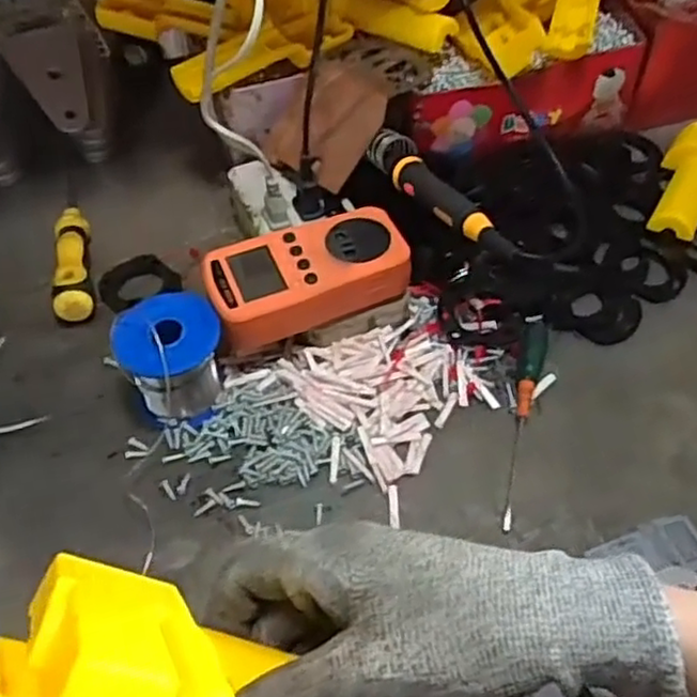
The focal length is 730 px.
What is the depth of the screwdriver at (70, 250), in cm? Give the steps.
Opposite edges: (72, 175), (72, 325)
Physical span across the view ≈ 11.6 cm
Span in pixels = 325 − 175 = 150 px
Distance = focal length × physical span / span in pixels = 730 × 11.6 / 150 = 56.5 cm
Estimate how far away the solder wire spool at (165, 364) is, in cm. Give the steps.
Opposite edges: (165, 293), (165, 420)
Physical span across the view ≈ 8.0 cm
Span in pixels = 420 − 293 = 127 px
Distance = focal length × physical span / span in pixels = 730 × 8.0 / 127 = 46.0 cm
